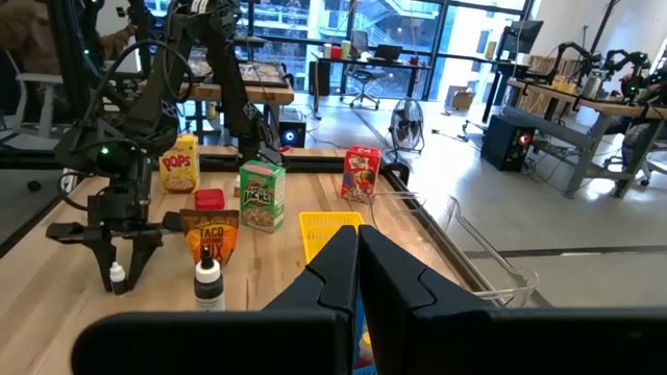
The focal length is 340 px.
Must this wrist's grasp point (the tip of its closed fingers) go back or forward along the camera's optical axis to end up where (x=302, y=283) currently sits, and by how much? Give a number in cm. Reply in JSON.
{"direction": "back", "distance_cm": 4.0}

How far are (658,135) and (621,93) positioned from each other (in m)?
0.45

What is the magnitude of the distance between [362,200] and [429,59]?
4.18 m

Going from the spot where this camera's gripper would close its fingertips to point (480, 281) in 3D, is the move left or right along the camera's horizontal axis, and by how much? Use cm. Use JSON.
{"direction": "right", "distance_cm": 23.2}

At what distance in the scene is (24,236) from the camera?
551mm

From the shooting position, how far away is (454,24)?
4.26m

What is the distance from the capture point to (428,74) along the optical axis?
4546mm

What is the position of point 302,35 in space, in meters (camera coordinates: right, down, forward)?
(-0.330, -1.748, 3.956)

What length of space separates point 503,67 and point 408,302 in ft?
13.53

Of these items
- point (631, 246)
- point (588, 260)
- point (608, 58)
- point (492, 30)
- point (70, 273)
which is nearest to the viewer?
point (70, 273)

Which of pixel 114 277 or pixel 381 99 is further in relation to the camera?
pixel 381 99

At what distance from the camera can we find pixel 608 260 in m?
2.10

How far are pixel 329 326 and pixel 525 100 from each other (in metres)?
4.14

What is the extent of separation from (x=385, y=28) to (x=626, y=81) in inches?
97.99

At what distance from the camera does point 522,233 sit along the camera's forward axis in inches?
90.05

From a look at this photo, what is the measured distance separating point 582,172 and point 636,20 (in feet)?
5.98

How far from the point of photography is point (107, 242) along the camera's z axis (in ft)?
1.57

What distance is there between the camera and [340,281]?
6.9 centimetres

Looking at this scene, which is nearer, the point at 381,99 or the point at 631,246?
the point at 631,246

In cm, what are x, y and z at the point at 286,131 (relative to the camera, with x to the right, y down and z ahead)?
(-33.2, -39.9, 251.7)

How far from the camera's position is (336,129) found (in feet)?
11.83

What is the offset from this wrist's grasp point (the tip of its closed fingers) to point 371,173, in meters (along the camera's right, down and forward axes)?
(0.077, -0.046, 0.632)

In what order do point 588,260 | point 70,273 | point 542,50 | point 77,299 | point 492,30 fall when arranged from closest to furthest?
point 77,299 → point 70,273 → point 588,260 → point 542,50 → point 492,30

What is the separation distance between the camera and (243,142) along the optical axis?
84.2 cm

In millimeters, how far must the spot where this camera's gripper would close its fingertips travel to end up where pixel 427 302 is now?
48

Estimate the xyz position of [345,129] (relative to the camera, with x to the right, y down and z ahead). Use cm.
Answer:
(15.4, -59.9, 363.9)

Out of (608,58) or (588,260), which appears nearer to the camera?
(588,260)
